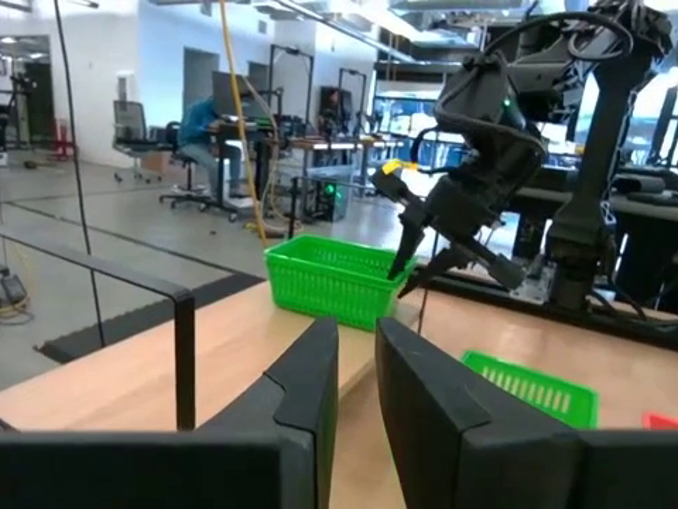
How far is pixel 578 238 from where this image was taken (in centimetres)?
66.8

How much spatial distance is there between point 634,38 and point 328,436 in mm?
678

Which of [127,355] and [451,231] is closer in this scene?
[127,355]

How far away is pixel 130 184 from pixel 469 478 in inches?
226.23

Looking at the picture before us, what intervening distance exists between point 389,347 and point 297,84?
4.921 m

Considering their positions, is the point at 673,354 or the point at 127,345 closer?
the point at 127,345

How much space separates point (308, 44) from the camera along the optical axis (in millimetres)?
4645

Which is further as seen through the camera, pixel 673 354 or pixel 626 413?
pixel 673 354

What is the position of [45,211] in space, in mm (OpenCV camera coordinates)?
(-2503, -368, 3766)

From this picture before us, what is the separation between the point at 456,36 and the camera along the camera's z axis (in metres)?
4.515

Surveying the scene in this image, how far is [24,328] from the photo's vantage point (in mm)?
2186

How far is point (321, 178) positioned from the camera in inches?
174.54

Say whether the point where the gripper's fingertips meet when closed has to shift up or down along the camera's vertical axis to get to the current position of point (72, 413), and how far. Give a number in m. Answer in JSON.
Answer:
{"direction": "down", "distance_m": 0.091}

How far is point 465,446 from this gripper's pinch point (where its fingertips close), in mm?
52

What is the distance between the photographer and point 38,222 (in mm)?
3569

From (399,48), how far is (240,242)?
8.380ft

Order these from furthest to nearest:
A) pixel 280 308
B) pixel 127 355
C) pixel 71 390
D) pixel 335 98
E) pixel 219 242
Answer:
pixel 335 98
pixel 219 242
pixel 280 308
pixel 127 355
pixel 71 390

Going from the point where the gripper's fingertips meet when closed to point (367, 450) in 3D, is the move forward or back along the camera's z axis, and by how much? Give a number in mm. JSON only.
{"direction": "forward", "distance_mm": 266}

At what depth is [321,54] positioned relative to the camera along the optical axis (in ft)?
15.308

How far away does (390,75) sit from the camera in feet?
15.462

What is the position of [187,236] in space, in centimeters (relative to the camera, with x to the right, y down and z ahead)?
(-130.7, -15.2, 386.8)

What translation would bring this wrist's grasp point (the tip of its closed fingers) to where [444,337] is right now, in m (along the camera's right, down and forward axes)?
(0.132, 0.088, 0.495)

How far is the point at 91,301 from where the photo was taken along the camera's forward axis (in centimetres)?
257.6

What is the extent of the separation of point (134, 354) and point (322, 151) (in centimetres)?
429.6

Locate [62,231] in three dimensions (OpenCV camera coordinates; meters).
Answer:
(-2.140, -0.181, 3.426)

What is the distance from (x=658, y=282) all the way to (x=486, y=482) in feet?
3.588

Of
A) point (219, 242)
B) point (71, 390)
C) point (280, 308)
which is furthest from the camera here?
point (219, 242)
